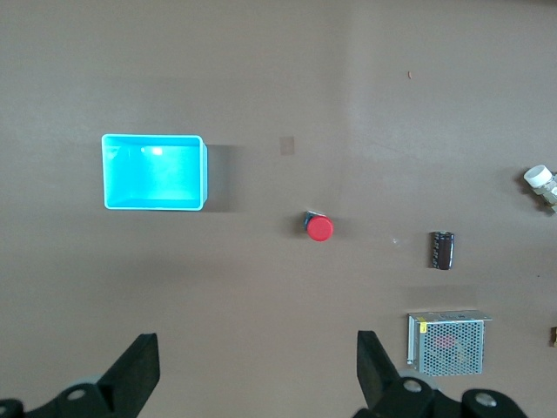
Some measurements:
[INFO] end-effector offset to the red cap: 0.067 metres right, 0.013 metres up, 0.337 metres forward
